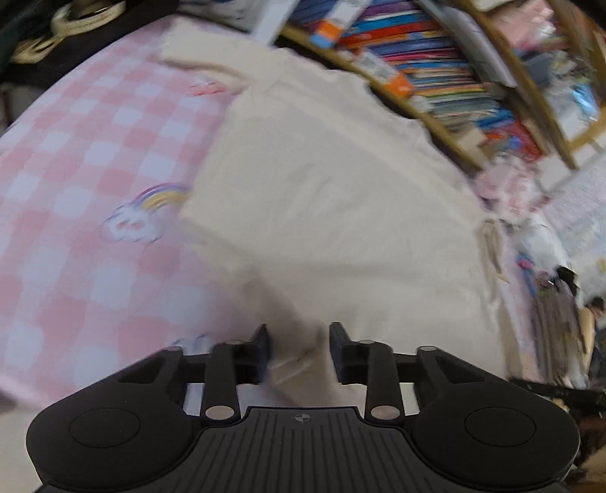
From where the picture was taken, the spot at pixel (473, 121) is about 0.591 metres away.
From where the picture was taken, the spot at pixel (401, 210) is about 0.345 metres away.
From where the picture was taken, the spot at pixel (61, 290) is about 0.124 metres away.
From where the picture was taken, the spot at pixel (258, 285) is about 0.196 metres away.
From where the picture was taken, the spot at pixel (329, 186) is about 0.290 metres away.
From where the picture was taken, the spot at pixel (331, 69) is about 0.480 metres away.
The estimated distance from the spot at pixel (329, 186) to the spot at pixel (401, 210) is 0.113 metres.
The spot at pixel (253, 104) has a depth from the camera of 0.292 metres.
